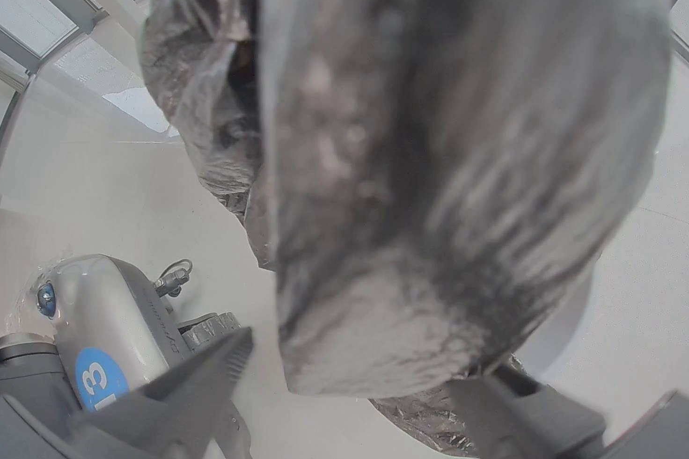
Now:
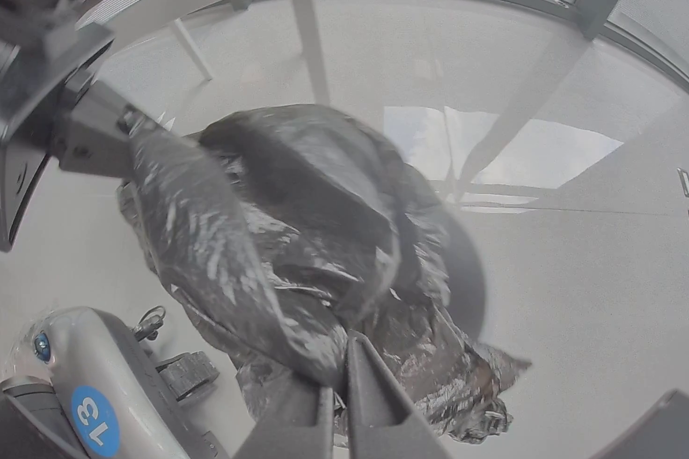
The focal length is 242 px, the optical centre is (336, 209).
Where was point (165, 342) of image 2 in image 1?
[188, 298]
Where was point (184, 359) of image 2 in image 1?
[211, 321]
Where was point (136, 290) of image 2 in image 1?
[160, 241]
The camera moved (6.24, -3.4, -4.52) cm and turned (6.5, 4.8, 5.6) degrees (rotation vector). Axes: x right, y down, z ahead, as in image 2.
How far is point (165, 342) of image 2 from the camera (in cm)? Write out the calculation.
Same point in image 1: (188, 298)
Lens distortion: too large to triangulate
Depth ≈ 41.1 cm
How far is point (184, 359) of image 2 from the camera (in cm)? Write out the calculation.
Same point in image 1: (211, 321)
Lens distortion: too large to triangulate
Depth ≈ 32.6 cm
